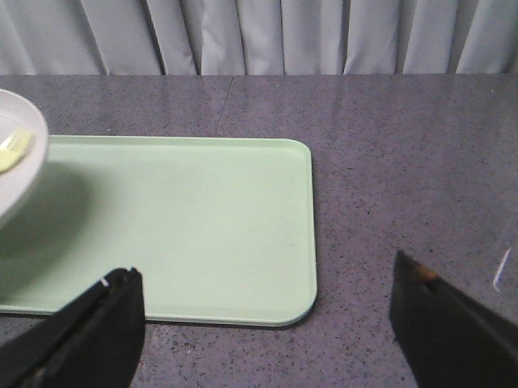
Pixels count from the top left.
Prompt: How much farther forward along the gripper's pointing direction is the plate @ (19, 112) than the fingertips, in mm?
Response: 317 millimetres

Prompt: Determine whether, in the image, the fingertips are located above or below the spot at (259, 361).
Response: Above

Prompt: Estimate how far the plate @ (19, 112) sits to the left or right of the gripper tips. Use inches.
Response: Left: 9.9 inches

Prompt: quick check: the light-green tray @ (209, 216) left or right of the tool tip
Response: Left

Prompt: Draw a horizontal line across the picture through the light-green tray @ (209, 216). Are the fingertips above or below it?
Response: Below

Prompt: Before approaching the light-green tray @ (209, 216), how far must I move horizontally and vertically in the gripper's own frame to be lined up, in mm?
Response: Left: 54 millimetres, down: 104 millimetres

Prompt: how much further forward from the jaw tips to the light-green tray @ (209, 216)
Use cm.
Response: 27.6 centimetres

